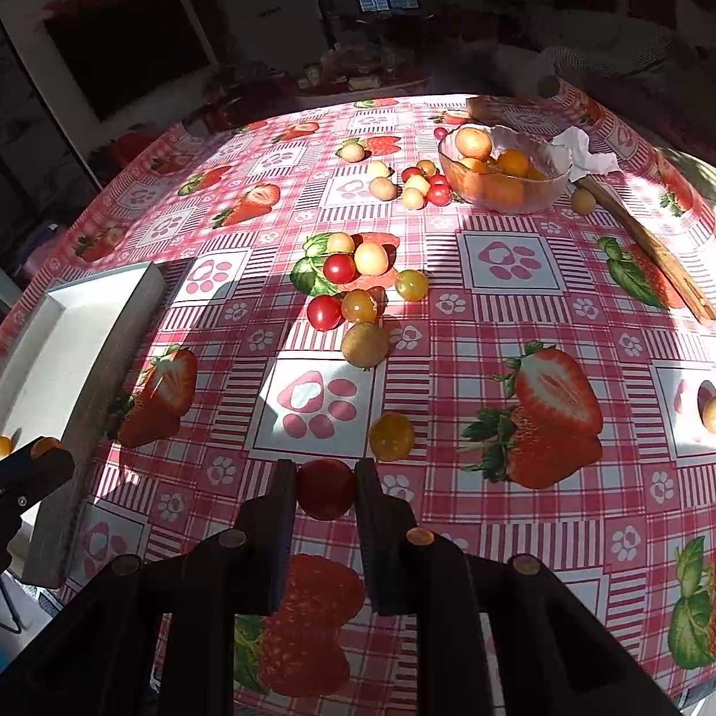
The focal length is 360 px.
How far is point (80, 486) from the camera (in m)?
0.204
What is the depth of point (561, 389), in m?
0.162
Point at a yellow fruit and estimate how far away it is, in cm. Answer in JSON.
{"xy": [471, 142], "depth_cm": 24.4}
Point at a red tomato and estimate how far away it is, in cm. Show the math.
Pixel: (326, 488)
Endpoints: (325, 458), (325, 520)
Span in the image = 520 − 458 = 62 px
Actual span ≈ 2.1 cm
Depth = focal length × actual span / span in the image = 360 × 2.1 / 62 = 12.2 cm
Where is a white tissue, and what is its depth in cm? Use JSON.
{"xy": [586, 162], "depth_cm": 23.9}
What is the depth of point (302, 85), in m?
1.493
